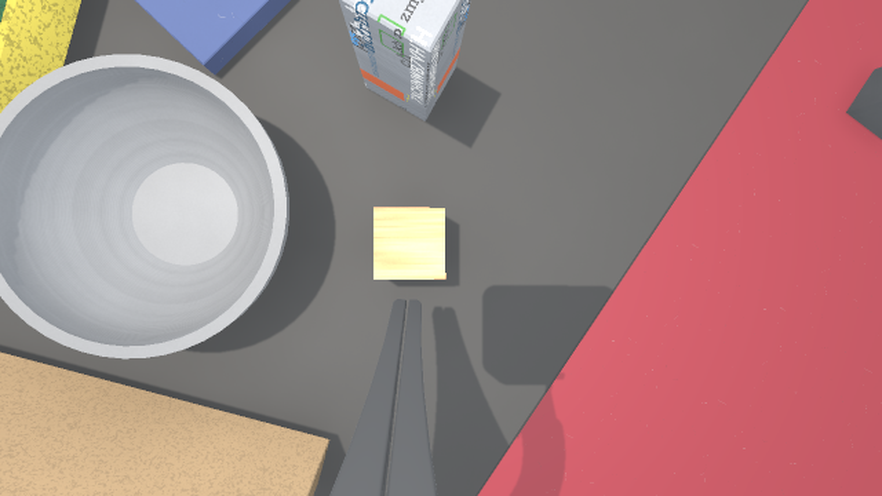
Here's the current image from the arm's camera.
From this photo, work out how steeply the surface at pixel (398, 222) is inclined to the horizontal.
0 deg
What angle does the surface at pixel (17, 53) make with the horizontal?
90 deg
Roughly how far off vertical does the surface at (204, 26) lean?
90 deg
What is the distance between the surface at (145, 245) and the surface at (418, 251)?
121 mm
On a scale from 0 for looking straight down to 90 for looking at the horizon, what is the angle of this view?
4 deg
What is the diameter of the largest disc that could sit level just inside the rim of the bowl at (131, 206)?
99 mm
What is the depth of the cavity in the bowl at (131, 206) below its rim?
34 mm
